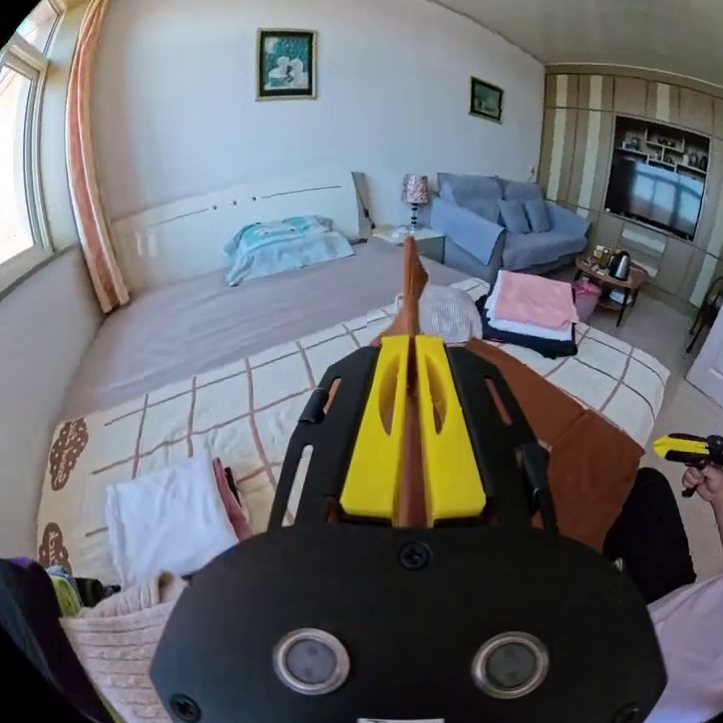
**How far is pixel (445, 572) to pixel (541, 149)? (in meters)**
Just about 4.94 m.

**How far is pixel (265, 278) to pixel (385, 281)? (in meters)**
Just about 0.77 m.

**How far is pixel (217, 315) to pixel (448, 93)? (in meters)**
Just about 3.02 m.

**Pixel (265, 278) or pixel (217, 315): which one is nearer the camera?**
pixel (217, 315)

**How far off is pixel (315, 116) from whoever took this picture? (in meters)**
Close to 1.72 m.

**Need to know the nearer one: pixel (445, 572) or pixel (541, 149).**
The nearer one is pixel (445, 572).

**Could you figure out which of pixel (385, 281) and pixel (448, 93) is farther away?**
It's pixel (448, 93).

